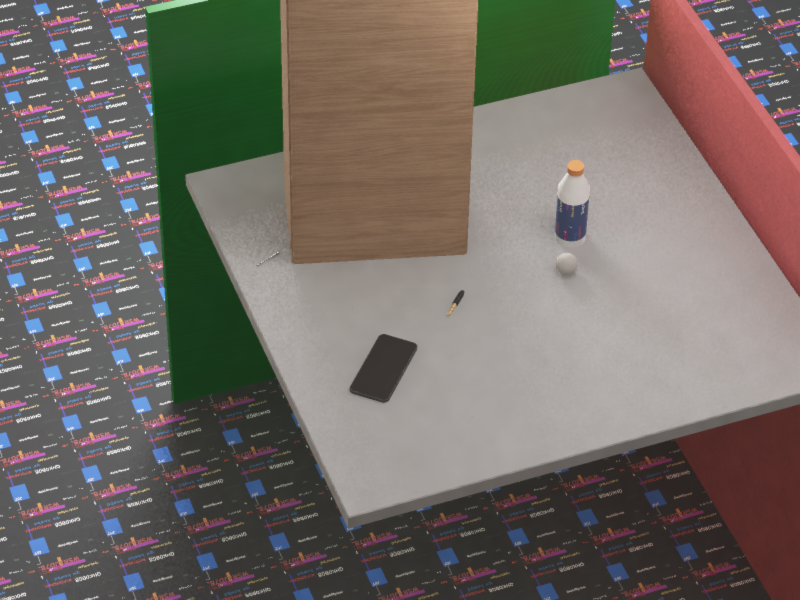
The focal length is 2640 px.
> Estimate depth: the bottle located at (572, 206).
15.5 feet
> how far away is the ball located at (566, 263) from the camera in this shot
15.5 feet
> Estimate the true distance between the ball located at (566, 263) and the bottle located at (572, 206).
0.3 feet
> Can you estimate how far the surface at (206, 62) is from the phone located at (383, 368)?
2.5 feet
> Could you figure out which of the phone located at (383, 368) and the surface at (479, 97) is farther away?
the surface at (479, 97)
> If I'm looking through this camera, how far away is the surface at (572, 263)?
15.5 feet
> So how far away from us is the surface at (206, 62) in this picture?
16.3 feet
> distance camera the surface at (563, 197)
15.5 feet
